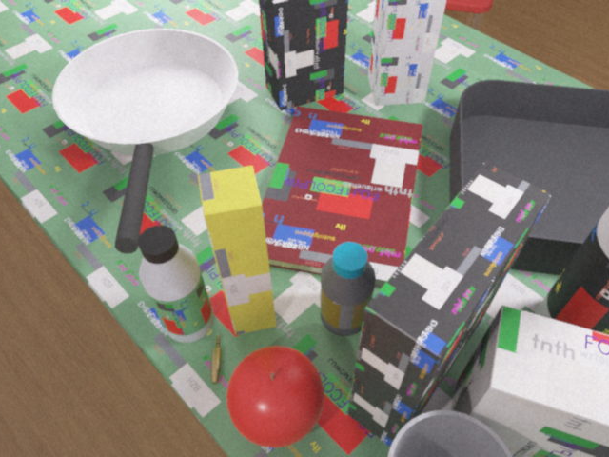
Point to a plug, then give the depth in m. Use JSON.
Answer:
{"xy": [216, 363], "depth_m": 0.496}

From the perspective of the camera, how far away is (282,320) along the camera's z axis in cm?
53.2

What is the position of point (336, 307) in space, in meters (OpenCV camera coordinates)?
(0.029, 0.073, 0.479)

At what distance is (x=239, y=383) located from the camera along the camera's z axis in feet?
1.39

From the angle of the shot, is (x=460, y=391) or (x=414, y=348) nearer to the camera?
(x=414, y=348)

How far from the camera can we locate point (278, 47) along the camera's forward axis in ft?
2.12

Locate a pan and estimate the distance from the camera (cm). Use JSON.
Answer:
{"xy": [145, 103], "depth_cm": 73.2}

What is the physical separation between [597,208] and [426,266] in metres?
0.39

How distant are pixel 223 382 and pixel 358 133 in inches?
13.95

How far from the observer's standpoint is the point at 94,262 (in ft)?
1.90

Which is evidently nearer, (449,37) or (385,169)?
(385,169)

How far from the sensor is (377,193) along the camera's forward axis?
614 millimetres

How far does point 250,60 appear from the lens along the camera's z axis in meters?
0.80

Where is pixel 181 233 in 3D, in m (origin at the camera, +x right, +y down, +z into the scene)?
(-0.140, 0.006, 0.600)

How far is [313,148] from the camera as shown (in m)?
0.66

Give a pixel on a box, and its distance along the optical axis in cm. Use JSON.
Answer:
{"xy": [555, 387], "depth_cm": 33.2}

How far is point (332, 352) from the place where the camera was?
510mm

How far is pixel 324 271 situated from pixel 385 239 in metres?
0.12

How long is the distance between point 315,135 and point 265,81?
13.5cm

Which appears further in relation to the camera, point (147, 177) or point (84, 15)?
point (84, 15)

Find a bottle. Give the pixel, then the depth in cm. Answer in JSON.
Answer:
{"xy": [345, 289], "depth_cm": 45.9}
